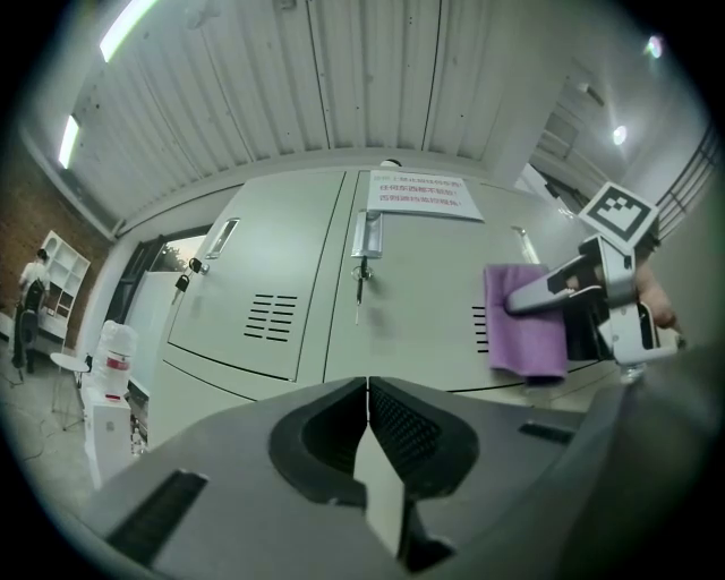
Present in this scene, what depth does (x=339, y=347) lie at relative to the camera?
184 mm

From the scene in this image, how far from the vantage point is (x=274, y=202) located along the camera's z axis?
1.018 ft

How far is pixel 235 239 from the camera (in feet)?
0.887

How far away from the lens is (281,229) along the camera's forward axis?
0.887 feet

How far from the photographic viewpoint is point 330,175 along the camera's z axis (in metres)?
0.344

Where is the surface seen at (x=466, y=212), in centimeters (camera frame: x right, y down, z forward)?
(18.7, -14.5, 27.2)

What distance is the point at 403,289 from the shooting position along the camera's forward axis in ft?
0.696

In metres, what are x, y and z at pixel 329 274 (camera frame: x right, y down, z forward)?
(-0.047, -0.022, 0.226)

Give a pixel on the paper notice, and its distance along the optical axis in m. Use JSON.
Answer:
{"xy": [416, 196], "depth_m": 0.293}

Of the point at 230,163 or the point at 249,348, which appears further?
the point at 230,163

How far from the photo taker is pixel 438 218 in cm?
26.8

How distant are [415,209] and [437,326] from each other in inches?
8.01

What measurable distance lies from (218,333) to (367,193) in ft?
1.128

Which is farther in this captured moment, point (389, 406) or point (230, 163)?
point (230, 163)

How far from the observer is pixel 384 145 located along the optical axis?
3.548ft

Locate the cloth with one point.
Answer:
(523, 323)

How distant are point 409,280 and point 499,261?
157 millimetres

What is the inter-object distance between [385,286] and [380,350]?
3.16 inches

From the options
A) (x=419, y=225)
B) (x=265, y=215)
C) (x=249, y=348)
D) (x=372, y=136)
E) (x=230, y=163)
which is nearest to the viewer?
(x=249, y=348)
